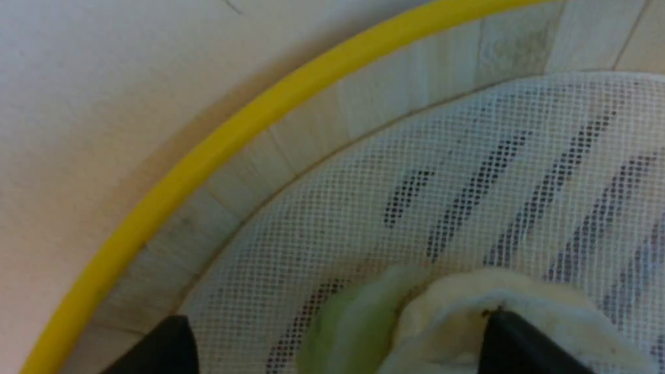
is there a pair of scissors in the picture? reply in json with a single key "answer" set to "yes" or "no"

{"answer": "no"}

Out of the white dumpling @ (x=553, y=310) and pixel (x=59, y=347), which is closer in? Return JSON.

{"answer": "pixel (x=59, y=347)"}

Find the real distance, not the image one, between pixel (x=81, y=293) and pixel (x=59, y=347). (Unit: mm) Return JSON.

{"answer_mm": 10}

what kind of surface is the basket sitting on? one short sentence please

it's on a plain, pale surface.

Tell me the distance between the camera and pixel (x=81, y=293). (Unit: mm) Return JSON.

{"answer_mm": 109}

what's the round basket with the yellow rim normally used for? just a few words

steaming food

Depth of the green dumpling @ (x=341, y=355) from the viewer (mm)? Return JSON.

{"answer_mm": 126}

